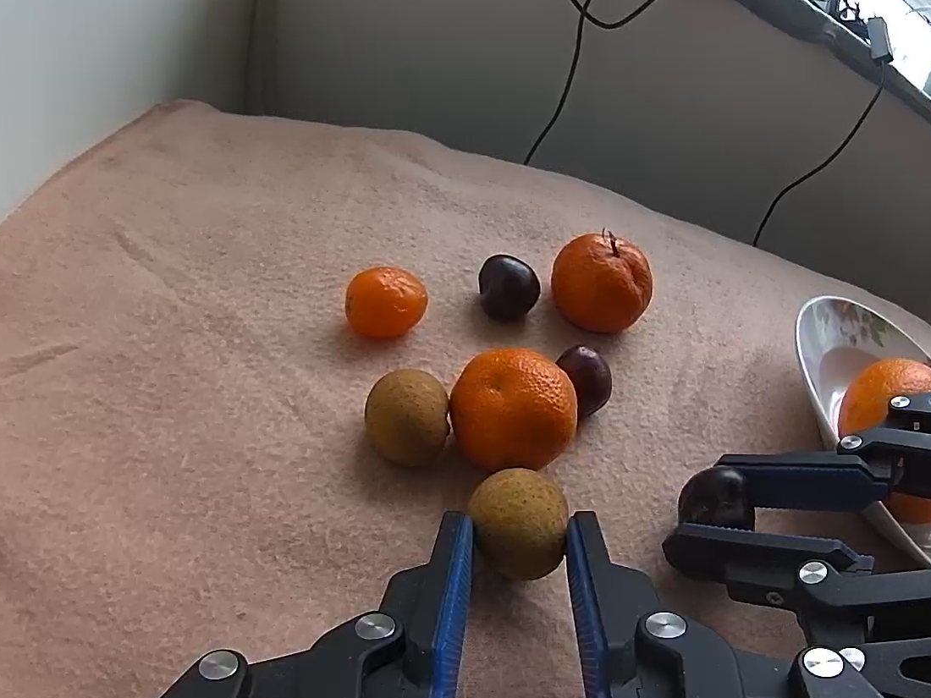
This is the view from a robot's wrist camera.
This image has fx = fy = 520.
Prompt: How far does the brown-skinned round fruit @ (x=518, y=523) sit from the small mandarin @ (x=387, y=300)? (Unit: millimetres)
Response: approximately 86 millimetres

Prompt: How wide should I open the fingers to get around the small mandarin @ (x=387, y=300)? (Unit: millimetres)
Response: approximately 29 millimetres

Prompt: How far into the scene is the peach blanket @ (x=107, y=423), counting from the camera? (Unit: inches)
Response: approximately 4.7 inches

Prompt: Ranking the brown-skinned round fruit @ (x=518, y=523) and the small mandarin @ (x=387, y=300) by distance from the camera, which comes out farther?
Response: the small mandarin

